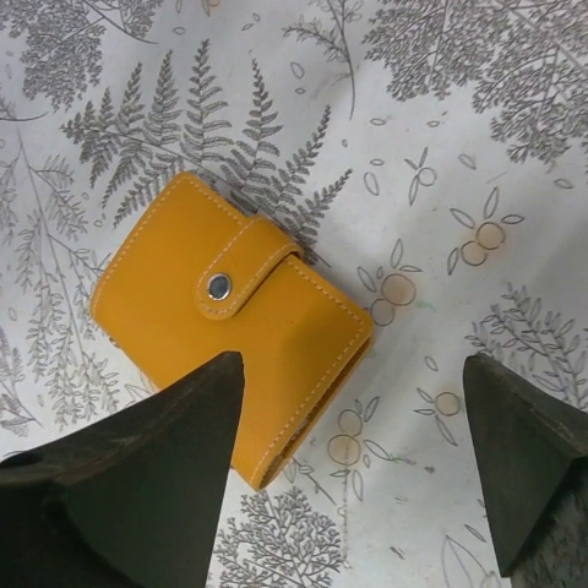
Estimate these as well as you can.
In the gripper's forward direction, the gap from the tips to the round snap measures 1.7 inches.
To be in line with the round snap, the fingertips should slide 1.9 inches to the left.
